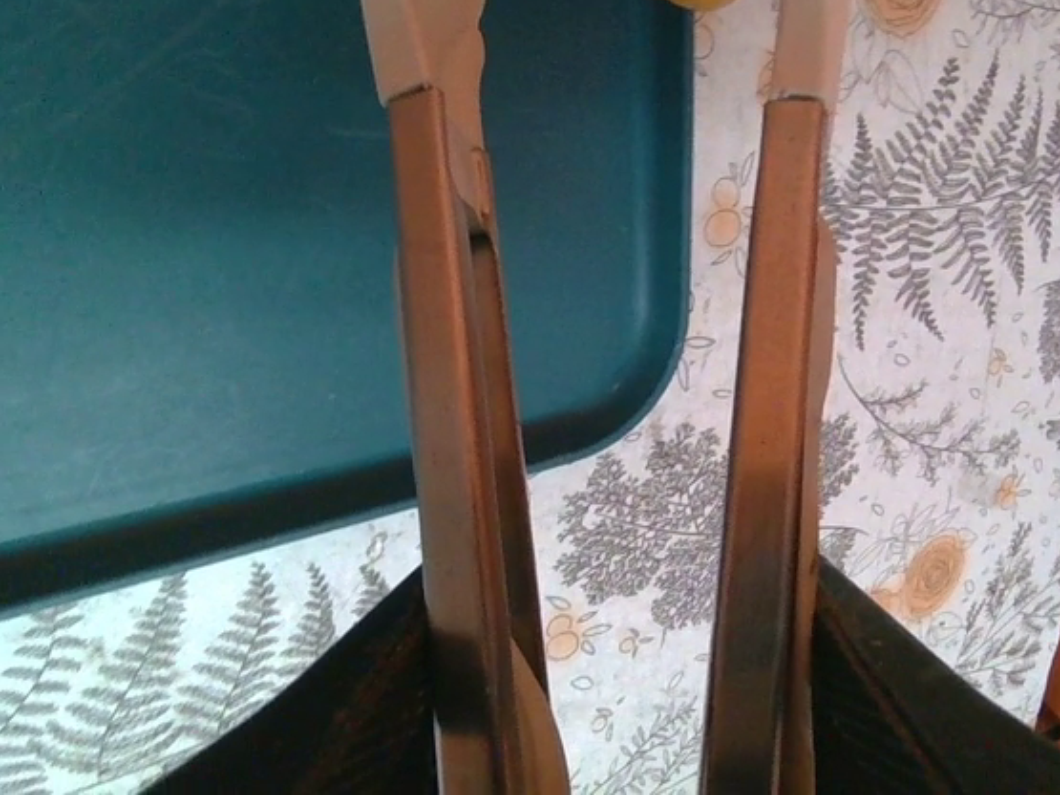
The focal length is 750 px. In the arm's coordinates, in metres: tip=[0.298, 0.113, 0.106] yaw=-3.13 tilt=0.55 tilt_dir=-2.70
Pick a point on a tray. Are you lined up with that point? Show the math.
Tray: pixel (197, 385)
Spot straight below the gripper: (621, 592)
Offset right in the image ≈ -0.046 m
Offset up in the image ≈ 0.011 m
Image right, in the arm's axes = (cos(yaw), sin(yaw)) = (cos(-3.13), sin(-3.13)) = (-1.000, -0.012)
Image up, in the arm's axes = (-sin(yaw), cos(yaw)) = (0.012, -1.000)
Move = offset right × image right + offset up × image up = -0.046 × (-1.000, -0.012) + 0.011 × (0.012, -1.000) = (0.046, -0.010) m
Target = tip + move = (0.298, 0.113) + (0.046, -0.010) = (0.344, 0.103) m
Length of the move = √(0.046² + (-0.010)²) = 0.047 m
Lined up (within 0.02 m)? 0.047 ≥ 0.02, so no
